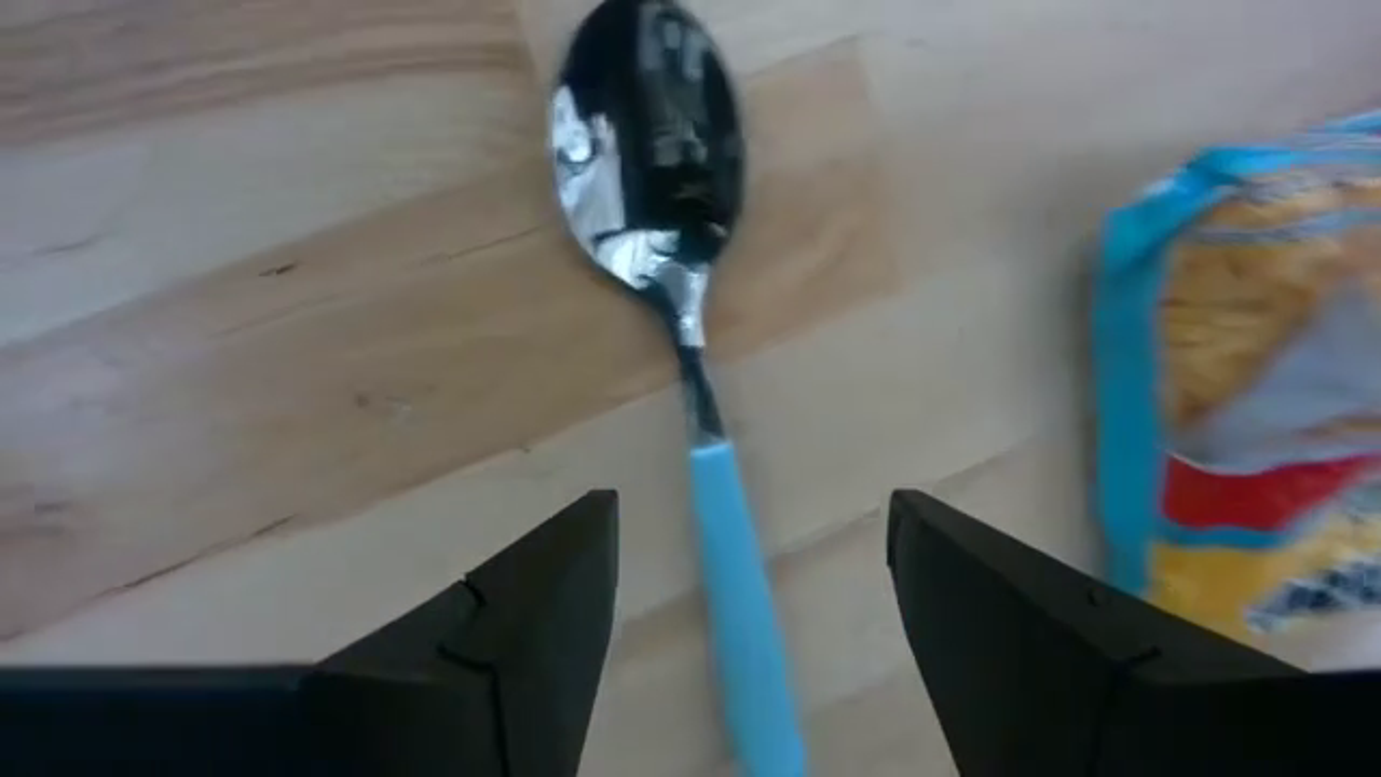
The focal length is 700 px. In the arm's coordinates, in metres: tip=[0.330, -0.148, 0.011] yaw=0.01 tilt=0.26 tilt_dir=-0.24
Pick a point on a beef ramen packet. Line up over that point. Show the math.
Beef ramen packet: at (1239, 266)
Where the gripper would land: (733, 471)
Offset right in the image ≈ 0.074 m
Offset up in the image ≈ 0.036 m
Image right, in the arm's axes = (cos(yaw), sin(yaw)) = (cos(0.01), sin(0.01)) = (1.000, 0.010)
Image up, in the arm's axes = (-sin(yaw), cos(yaw)) = (-0.010, 1.000)
Move = offset right · image right + offset up · image up = 0.074 · (1.000, 0.010) + 0.036 · (-0.010, 1.000) = (0.074, 0.037) m
New position = tip + move = (0.330, -0.148) + (0.074, 0.037) = (0.404, -0.111) m
Length of the move = √(0.074² + 0.037²) = 0.083 m
Lined up already (within 0.02 m)? 0.083 ≥ 0.02, so no
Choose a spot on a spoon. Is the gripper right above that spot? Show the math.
Spoon: at (644, 139)
Where the gripper would land: (733, 471)
Offset right in the image ≈ -0.014 m
Offset up in the image ≈ 0.055 m
Image right, in the arm's axes = (cos(yaw), sin(yaw)) = (cos(0.01), sin(0.01)) = (1.000, 0.010)
Image up, in the arm's axes = (-sin(yaw), cos(yaw)) = (-0.010, 1.000)
Move = offset right · image right + offset up · image up = -0.014 · (1.000, 0.010) + 0.055 · (-0.010, 1.000) = (-0.015, 0.055) m
New position = tip + move = (0.330, -0.148) + (-0.015, 0.055) = (0.315, -0.093) m
Length of the move = √((-0.015)² + 0.055²) = 0.057 m
Lined up (within 0.02 m)? 0.057 ≥ 0.02, so no
